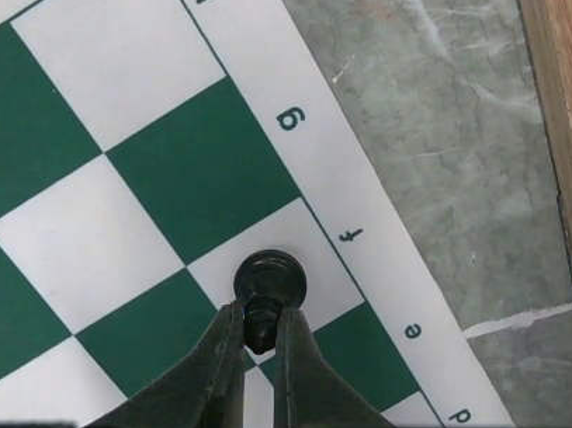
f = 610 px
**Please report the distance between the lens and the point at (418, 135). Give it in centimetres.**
The image puts the point at (418, 135) at a depth of 16.5 cm.

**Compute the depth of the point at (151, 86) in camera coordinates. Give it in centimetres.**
From where the picture was taken, the point at (151, 86) is about 15.3 cm away.

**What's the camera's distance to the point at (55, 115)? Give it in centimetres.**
The point at (55, 115) has a depth from the camera of 15.2 cm.

